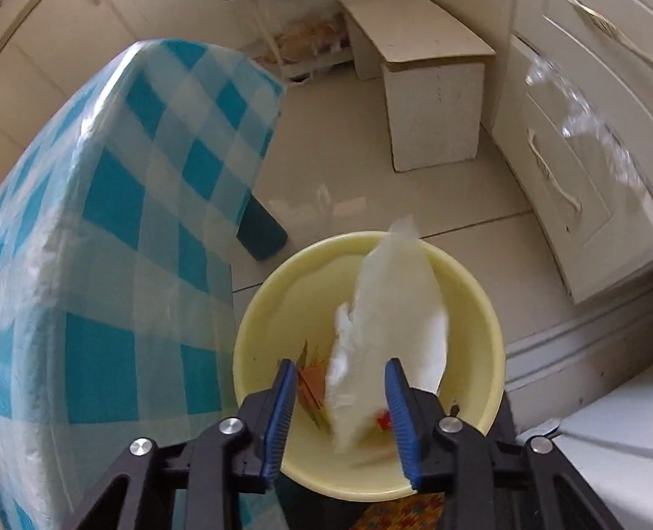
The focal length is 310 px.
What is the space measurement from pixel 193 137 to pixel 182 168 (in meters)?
0.041

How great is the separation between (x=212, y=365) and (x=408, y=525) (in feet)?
1.075

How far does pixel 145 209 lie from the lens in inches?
7.77

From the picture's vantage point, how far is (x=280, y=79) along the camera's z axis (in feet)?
2.412

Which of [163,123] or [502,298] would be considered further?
[502,298]

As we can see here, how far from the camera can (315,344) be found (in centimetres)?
34.0

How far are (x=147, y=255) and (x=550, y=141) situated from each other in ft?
1.486

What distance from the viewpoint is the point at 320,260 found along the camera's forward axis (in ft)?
0.851

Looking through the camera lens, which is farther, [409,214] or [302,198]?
[302,198]

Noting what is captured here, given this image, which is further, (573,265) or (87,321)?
(573,265)

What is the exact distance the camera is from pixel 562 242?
0.338 m

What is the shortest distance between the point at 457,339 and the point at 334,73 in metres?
0.773

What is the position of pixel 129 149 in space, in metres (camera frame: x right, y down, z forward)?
(-0.147, -0.090, 0.181)

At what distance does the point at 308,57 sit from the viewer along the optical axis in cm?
64.7

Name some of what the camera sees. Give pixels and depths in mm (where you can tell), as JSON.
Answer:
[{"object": "white paper towel", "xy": [391, 319]}, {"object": "yellow basin", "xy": [480, 319], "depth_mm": 209}]

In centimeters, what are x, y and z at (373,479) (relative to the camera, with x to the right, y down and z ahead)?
(3.7, 17.5, 20.2)

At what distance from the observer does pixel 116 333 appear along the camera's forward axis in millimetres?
142

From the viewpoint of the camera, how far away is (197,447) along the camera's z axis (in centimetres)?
6.2
